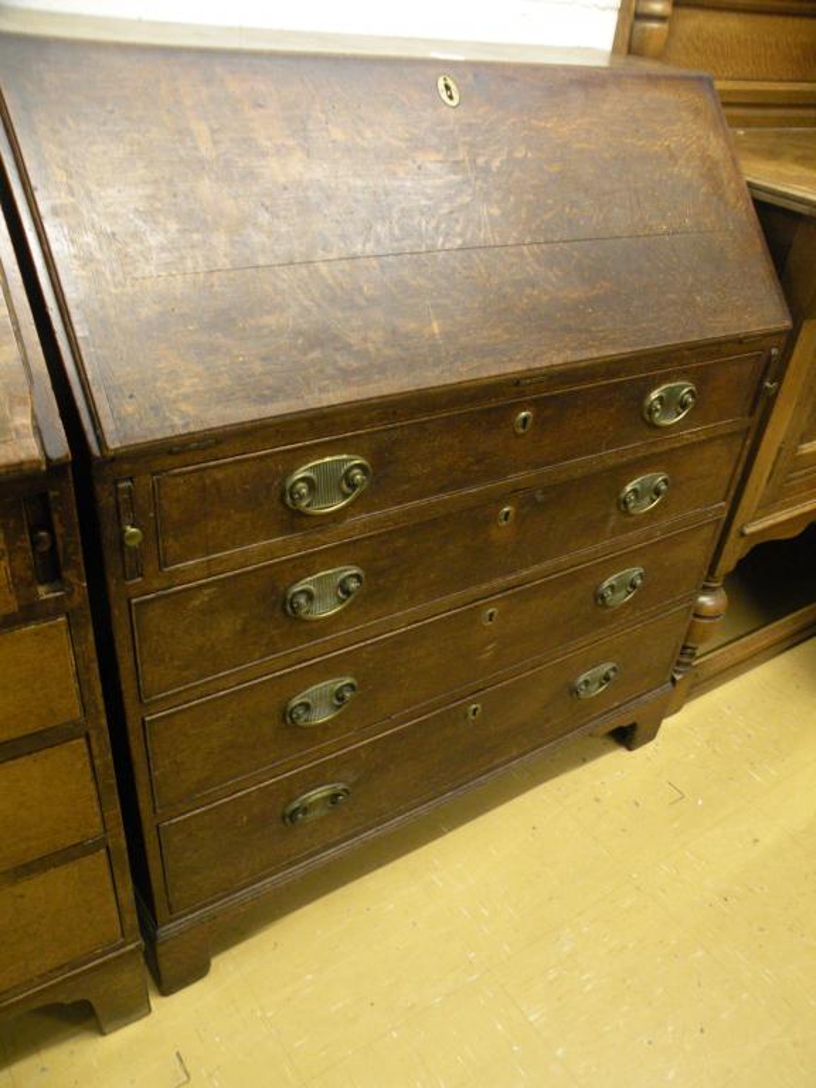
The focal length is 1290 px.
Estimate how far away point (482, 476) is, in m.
1.584
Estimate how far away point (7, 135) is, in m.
1.332
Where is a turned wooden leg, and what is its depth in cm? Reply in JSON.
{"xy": [697, 638], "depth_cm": 215.4}
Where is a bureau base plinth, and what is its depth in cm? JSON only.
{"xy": [208, 922], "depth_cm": 173.5}
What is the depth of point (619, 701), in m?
2.119
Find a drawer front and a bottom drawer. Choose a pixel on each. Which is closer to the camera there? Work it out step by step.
Drawer front: at (452, 452), depth ~ 153.5 cm
Bottom drawer: at (403, 768), depth ~ 182.8 cm
Depths: 153.5 < 182.8
Closer: drawer front
